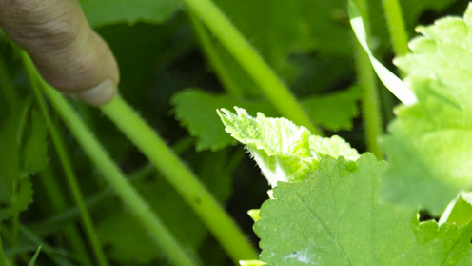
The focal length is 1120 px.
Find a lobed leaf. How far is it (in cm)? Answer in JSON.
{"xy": [283, 145], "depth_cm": 28.9}
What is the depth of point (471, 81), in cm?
24.8
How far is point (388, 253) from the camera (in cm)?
27.1
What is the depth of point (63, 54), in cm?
33.2
